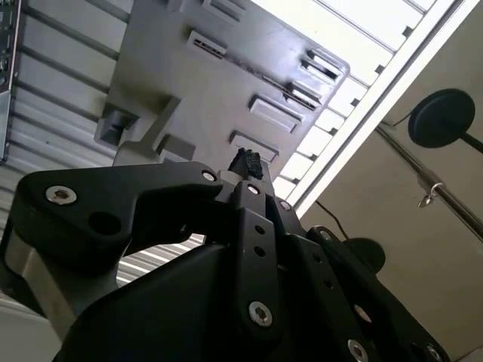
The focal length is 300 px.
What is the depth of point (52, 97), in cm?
33.1
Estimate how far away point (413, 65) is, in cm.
30.6
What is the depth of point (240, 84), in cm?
31.3
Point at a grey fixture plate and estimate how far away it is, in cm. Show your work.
Position in the image: (160, 67)
Endpoints: (122, 45), (318, 115)
Size in pixels = sqrt((318 - 122)^2 + (115 - 45)^2) = 208 px
True size ≈ 21.6 cm
Depth = focal length * true size / size in pixels = 300 * 21.6 / 208 = 31.2 cm
